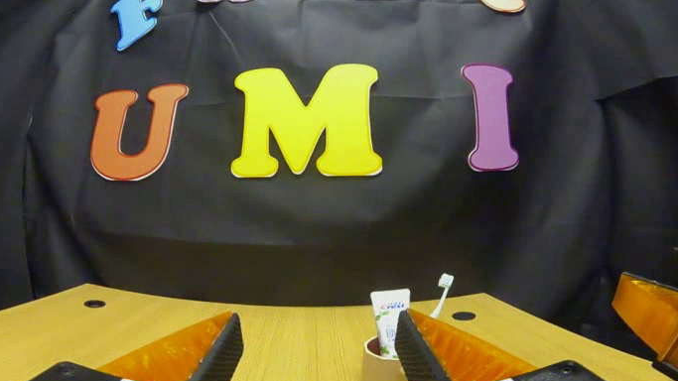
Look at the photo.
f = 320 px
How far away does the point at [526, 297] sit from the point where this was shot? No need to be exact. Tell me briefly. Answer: 22 inches from the camera.
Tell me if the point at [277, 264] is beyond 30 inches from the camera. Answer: No
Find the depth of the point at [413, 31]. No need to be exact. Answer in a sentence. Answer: I'd estimate 21 inches.
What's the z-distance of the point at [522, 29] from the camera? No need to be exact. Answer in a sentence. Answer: It's roughly 22 inches from the lens.
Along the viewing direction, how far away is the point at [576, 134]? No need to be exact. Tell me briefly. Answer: Somewhere near 23 inches.
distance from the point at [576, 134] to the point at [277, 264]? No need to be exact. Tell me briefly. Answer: Roughly 28 inches.
